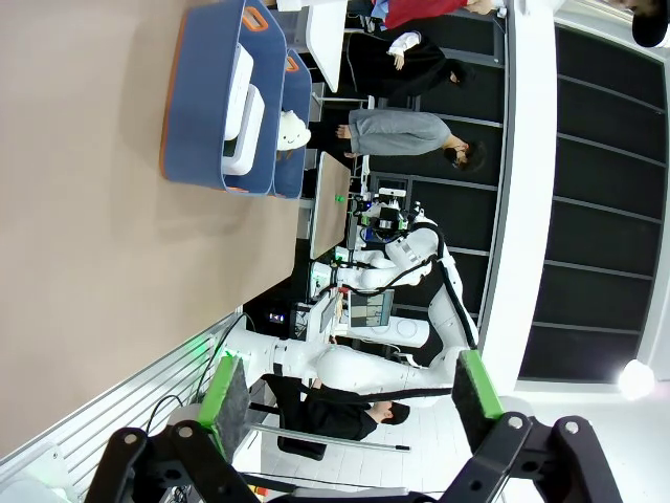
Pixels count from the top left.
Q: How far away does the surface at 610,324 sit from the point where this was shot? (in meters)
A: About 3.928 meters.
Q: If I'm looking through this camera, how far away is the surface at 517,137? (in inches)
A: About 150.4 inches.
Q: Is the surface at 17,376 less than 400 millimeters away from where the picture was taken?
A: Yes.
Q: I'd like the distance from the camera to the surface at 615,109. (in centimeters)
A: About 352.7 centimeters.
